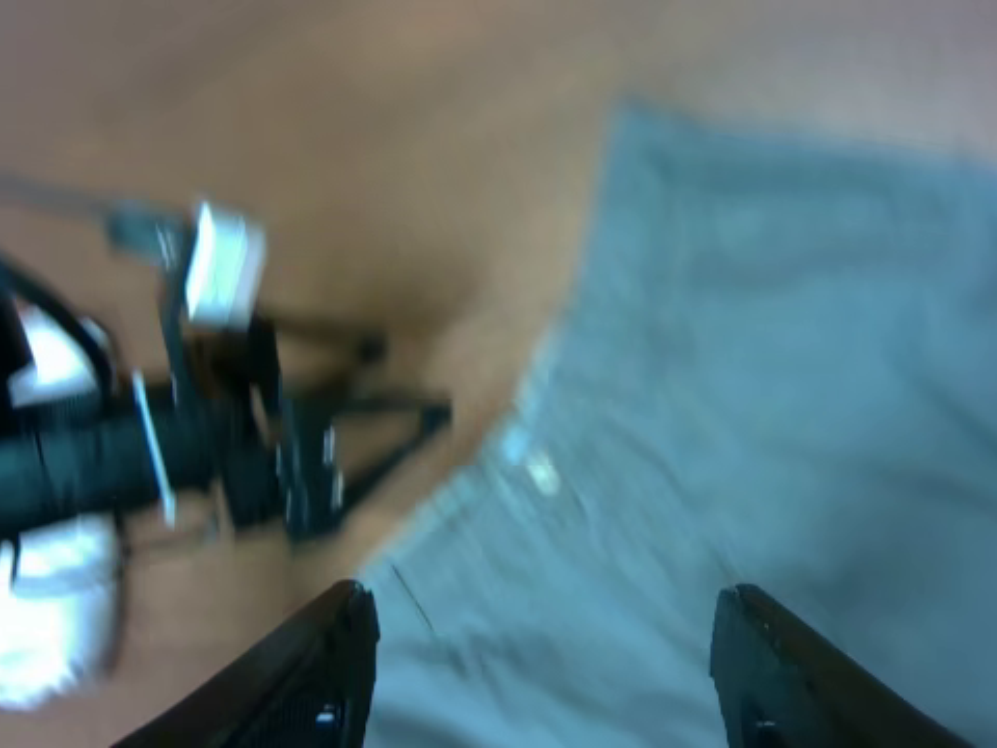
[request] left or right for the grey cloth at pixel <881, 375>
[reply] Confirmed: right.
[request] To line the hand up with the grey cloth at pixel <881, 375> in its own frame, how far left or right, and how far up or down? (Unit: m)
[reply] The gripper should go 0.160 m right and 0.063 m down.
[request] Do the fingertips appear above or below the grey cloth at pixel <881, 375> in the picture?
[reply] In the picture, the fingertips are below the grey cloth at pixel <881, 375>.
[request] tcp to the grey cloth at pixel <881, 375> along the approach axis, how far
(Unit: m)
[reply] 0.219 m more.
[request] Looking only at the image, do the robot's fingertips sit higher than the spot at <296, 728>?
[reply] Yes.
